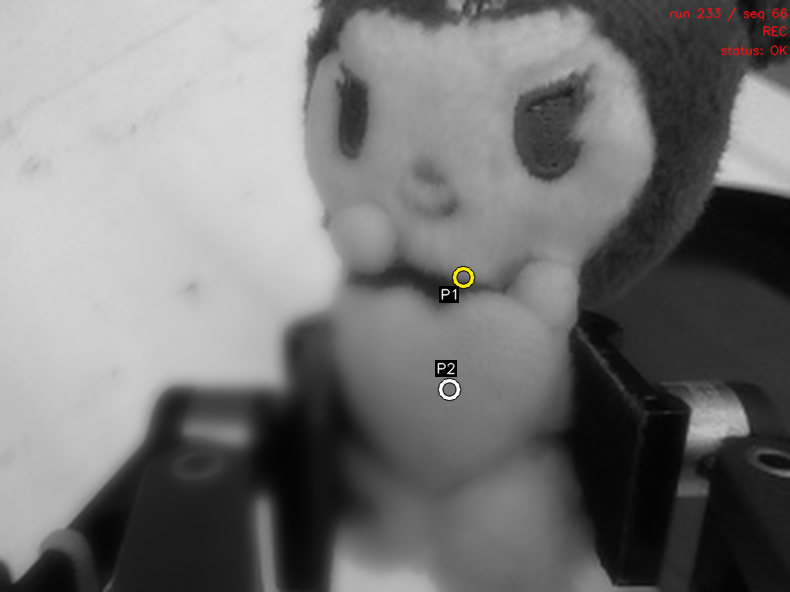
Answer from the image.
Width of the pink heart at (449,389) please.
2.8cm
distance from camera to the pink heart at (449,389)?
8.1cm
